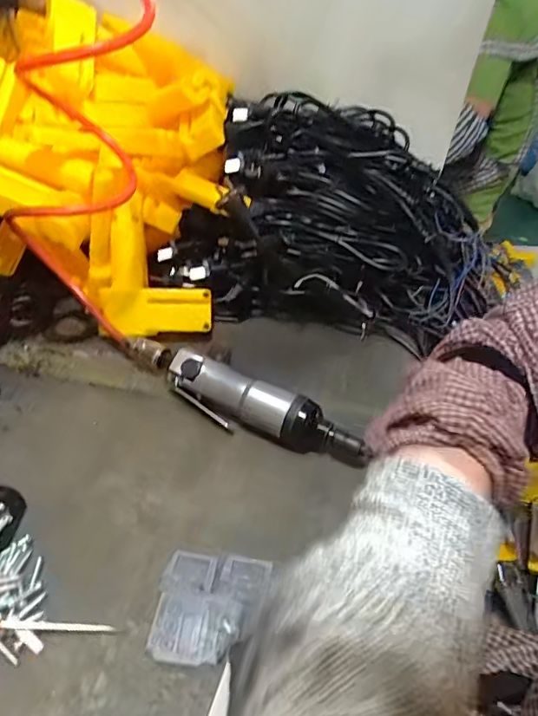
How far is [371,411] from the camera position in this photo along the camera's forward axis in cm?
45.7

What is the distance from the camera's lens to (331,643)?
0.147 m

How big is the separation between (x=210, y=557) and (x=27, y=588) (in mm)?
119

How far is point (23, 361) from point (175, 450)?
183 millimetres

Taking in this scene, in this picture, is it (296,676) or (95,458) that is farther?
(95,458)

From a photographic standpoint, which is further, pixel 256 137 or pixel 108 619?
pixel 256 137

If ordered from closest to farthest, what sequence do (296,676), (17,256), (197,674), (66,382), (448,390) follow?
(296,676)
(448,390)
(197,674)
(66,382)
(17,256)

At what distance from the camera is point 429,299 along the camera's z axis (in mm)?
568

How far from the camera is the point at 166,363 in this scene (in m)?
0.474

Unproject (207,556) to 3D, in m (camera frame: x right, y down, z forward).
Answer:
(-0.043, 0.140, 0.355)

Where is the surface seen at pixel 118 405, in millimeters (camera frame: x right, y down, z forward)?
(-134, 42, 449)

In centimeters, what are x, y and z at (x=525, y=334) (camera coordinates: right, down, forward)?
(16.3, -1.5, 32.1)

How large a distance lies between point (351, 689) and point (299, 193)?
50.9 cm

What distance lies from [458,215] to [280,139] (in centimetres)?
23.3

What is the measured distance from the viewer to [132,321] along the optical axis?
0.500 m

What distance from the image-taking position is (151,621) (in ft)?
1.054

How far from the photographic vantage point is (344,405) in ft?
1.525

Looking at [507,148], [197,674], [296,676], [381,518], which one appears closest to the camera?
[296,676]

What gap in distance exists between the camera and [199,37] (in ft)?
2.167

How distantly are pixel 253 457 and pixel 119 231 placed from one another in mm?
266

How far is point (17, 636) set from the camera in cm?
30.3

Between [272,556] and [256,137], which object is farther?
[256,137]

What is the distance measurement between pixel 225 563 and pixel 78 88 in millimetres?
496
